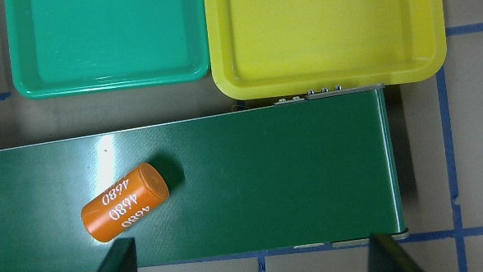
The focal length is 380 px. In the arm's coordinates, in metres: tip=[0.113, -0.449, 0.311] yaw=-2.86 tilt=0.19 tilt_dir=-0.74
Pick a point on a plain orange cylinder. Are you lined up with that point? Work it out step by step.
Plain orange cylinder: pixel (135, 195)
Spot straight below the gripper: (257, 172)
Offset right in the image ≈ -0.125 m
Offset up in the image ≈ -0.020 m
Image right, in the arm's axes = (cos(yaw), sin(yaw)) = (cos(-2.86), sin(-2.86)) = (-0.961, -0.278)
Image up, in the arm's axes = (-sin(yaw), cos(yaw)) = (0.278, -0.961)
Move = offset right × image right + offset up × image up = -0.125 × (-0.961, -0.278) + (-0.020) × (0.278, -0.961) = (0.115, 0.054) m
New position = tip + move = (0.113, -0.449) + (0.115, 0.054) = (0.228, -0.395) m
Length of the move = √(0.115² + 0.054²) = 0.127 m
Lined up (within 0.02 m)? 0.127 ≥ 0.02, so no
